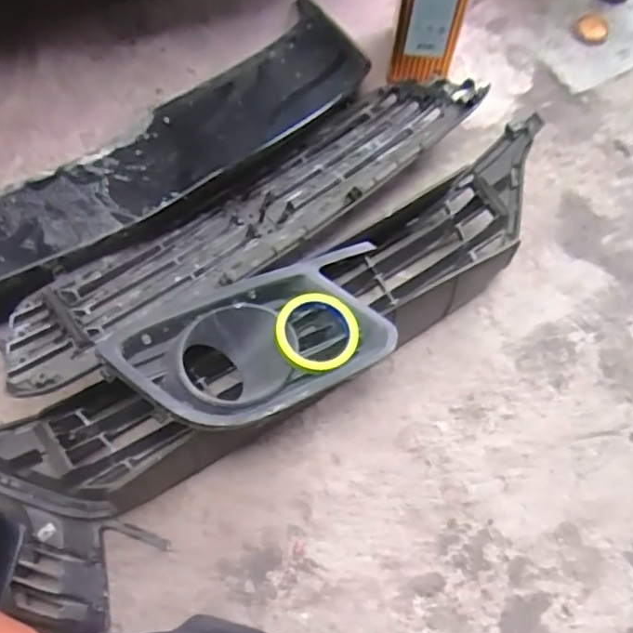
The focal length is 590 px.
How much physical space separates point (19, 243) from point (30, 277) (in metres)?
0.047

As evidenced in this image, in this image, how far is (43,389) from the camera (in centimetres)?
60.0

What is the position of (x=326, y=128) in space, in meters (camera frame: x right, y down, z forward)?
(0.012, -0.285, 0.963)

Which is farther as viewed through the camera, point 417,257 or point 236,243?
point 417,257

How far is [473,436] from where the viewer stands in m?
0.812

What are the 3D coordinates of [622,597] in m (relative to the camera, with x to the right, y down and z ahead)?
(0.394, 0.364, 0.751)

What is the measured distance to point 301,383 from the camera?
0.675m

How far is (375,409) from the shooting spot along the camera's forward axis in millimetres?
809

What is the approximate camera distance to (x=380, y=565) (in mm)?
717

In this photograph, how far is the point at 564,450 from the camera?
821 millimetres

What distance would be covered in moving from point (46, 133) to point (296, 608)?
80.5 cm

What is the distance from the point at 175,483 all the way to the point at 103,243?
0.324 metres

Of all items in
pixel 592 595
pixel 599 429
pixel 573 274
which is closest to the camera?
pixel 592 595

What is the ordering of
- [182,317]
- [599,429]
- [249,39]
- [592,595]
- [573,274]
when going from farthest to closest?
[249,39]
[573,274]
[599,429]
[592,595]
[182,317]

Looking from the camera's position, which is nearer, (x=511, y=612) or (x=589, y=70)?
(x=511, y=612)

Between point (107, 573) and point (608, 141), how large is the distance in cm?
103.8

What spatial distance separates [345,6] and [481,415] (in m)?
0.857

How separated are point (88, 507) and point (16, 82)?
0.698m

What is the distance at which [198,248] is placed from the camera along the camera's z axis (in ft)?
2.694

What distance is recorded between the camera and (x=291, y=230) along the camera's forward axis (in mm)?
840

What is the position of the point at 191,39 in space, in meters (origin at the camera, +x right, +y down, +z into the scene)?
(-0.227, -0.485, 1.105)

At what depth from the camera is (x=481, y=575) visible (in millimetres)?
728
